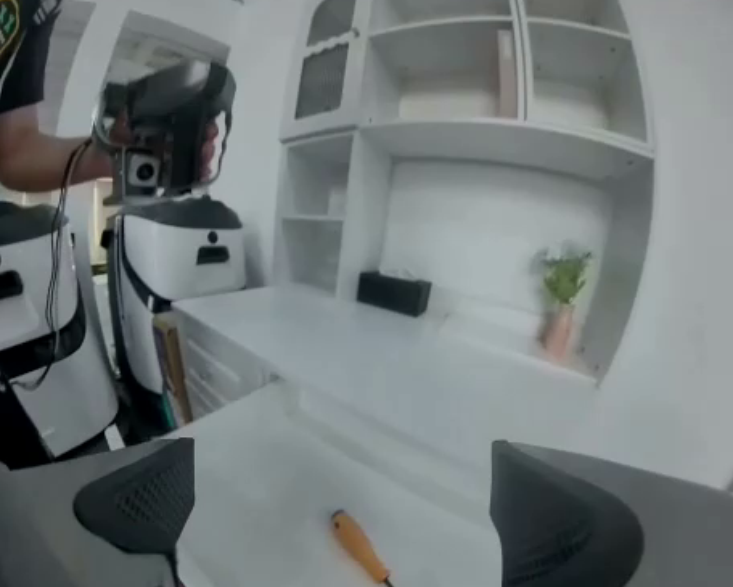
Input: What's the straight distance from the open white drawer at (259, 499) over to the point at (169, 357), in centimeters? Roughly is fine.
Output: About 56 cm.
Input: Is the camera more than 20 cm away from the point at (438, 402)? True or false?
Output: true
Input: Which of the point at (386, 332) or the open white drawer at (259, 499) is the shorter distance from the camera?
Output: Looks like the open white drawer at (259, 499).
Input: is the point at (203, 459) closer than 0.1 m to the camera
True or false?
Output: false
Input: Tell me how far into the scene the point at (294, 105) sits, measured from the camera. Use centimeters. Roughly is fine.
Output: About 70 cm from the camera.
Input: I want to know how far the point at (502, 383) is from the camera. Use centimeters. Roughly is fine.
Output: 40 cm or so.
